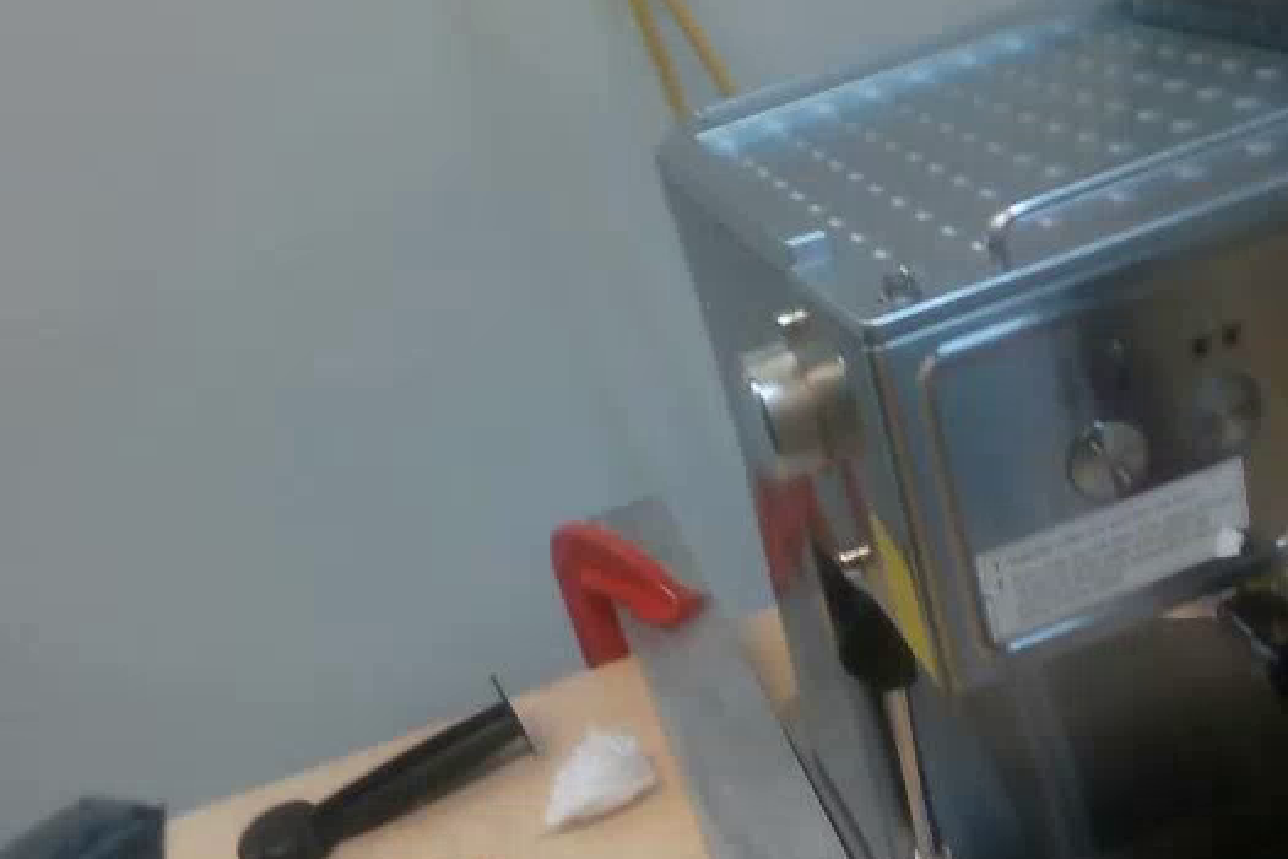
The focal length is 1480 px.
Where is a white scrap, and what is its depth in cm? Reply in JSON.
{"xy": [597, 776], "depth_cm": 72.6}
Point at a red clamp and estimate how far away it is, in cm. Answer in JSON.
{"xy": [621, 580], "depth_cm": 80.5}
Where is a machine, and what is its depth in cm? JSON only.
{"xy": [1100, 359], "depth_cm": 33.4}
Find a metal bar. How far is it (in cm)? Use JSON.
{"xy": [720, 752], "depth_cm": 67.5}
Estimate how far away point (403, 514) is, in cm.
115.9
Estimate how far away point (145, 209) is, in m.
1.04
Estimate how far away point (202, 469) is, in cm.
110.6
